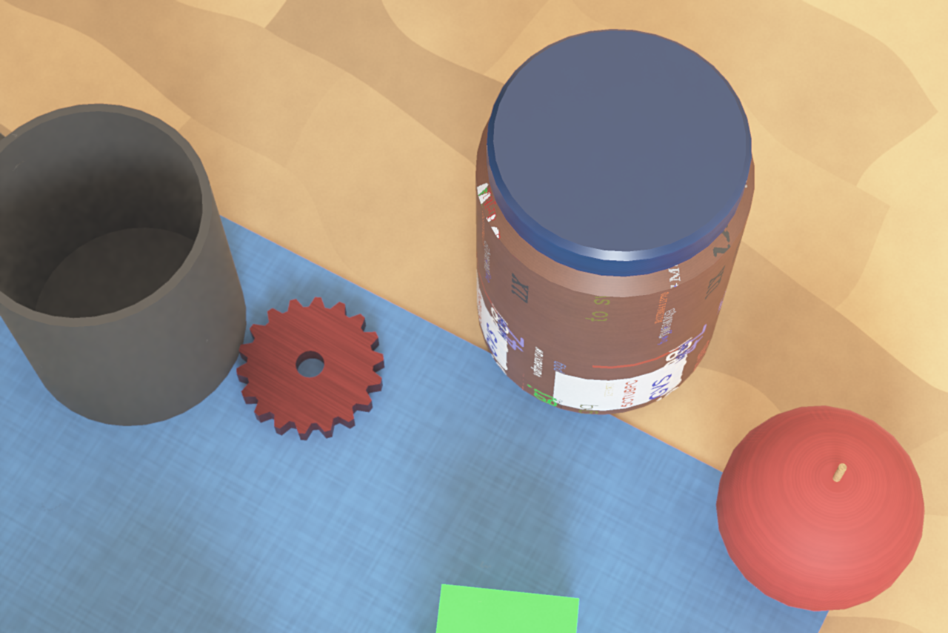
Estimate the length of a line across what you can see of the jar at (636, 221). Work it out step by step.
True size ≈ 8.4 cm
Endpoints: (476, 221), (746, 221)
Size in pixels = 746 − 476 = 270 px
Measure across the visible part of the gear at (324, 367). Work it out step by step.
True size ≈ 5.3 cm
Endpoints: (236, 374), (384, 363)
Size in pixels = √((384 − 236)² + (374 − 363)²) = 148 px
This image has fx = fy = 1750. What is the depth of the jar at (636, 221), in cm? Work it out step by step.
Depth = focal length × true size / size in pixels = 1750 × 8.4 / 270 = 54.4 cm
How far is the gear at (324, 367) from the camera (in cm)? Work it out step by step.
Depth = focal length × true size / size in pixels = 1750 × 5.3 / 148 = 62.7 cm
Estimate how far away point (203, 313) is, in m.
0.581
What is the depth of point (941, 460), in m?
0.620
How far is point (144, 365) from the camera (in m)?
0.581
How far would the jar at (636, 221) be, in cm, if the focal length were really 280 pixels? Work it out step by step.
Depth = focal length × true size / size in pixels = 280 × 8.4 / 270 = 8.7 cm
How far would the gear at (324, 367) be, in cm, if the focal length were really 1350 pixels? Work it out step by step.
Depth = focal length × true size / size in pixels = 1350 × 5.3 / 148 = 48.3 cm
